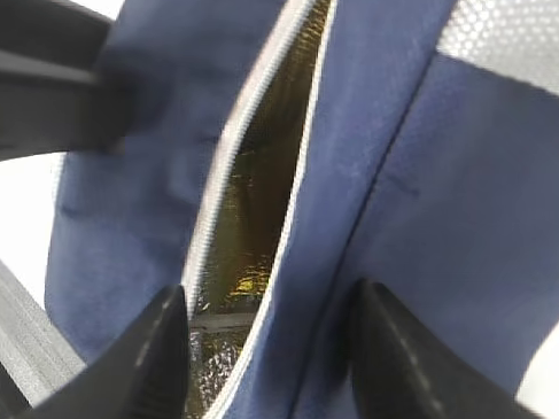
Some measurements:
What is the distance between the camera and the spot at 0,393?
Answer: 51 cm
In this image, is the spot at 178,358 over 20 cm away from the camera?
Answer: nope
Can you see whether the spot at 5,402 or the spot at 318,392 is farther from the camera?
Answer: the spot at 5,402
